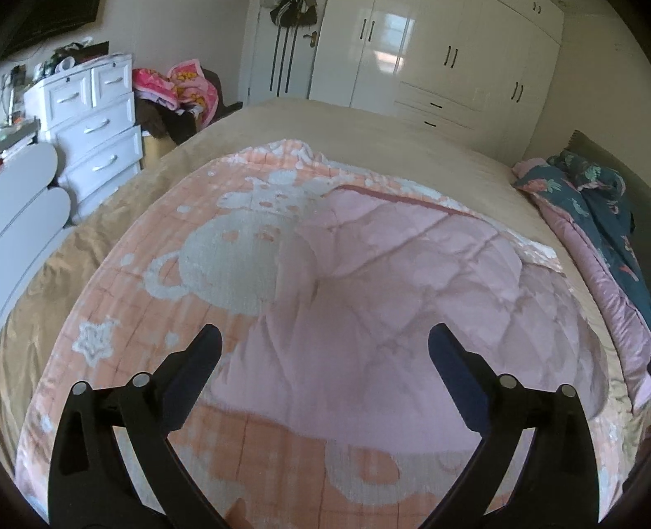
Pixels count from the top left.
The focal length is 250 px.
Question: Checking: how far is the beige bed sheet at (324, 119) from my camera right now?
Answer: Around 94.9 centimetres

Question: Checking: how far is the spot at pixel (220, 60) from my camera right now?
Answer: Around 181.7 centimetres

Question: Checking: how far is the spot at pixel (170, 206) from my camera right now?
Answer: Around 36.0 centimetres

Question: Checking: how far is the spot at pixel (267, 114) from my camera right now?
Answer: Around 87.3 centimetres

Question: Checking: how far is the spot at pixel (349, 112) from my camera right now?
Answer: Around 115.7 centimetres

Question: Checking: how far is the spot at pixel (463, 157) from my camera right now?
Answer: Around 105.1 centimetres

